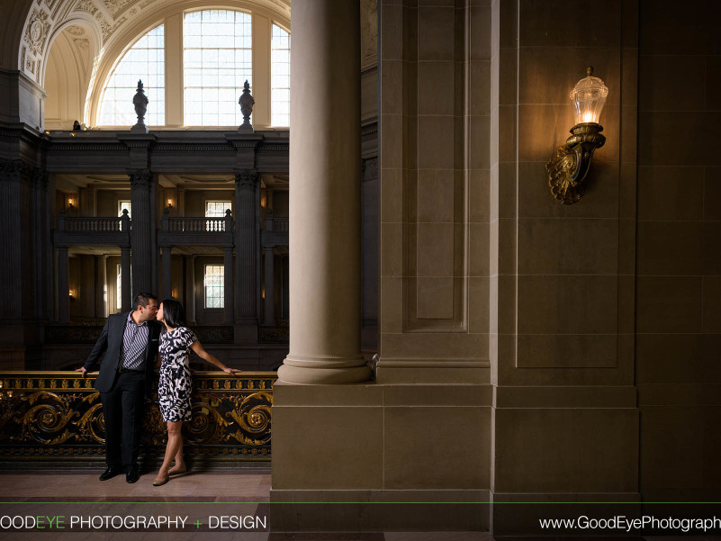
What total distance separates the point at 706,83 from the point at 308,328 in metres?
4.30

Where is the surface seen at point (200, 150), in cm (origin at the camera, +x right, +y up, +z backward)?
(-811, 608, -2405)

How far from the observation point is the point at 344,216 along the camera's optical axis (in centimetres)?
430

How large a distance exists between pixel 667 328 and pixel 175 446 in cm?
505

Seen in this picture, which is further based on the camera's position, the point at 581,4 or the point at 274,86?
the point at 274,86

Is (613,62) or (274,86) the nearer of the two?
(613,62)

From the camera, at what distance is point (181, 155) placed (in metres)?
24.0

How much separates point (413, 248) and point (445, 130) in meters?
1.15

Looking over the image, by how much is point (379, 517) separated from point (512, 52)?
4.33 meters

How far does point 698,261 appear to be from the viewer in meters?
4.19

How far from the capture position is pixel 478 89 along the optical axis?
4.34 m

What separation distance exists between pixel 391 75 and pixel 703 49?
2.88 metres

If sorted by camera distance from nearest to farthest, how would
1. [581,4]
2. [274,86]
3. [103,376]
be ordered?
1. [581,4]
2. [103,376]
3. [274,86]

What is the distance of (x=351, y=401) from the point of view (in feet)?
13.8

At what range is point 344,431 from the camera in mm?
4199

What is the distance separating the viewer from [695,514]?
13.6 ft

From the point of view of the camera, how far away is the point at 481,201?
437cm

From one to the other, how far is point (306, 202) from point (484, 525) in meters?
3.32

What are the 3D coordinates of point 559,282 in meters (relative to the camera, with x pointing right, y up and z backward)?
(1.79, -0.11, -4.15)

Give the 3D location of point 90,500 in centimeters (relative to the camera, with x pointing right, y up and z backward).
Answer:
(-262, -224, -464)

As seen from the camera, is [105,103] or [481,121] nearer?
[481,121]

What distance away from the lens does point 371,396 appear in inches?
166

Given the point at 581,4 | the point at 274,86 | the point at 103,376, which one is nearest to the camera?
the point at 581,4
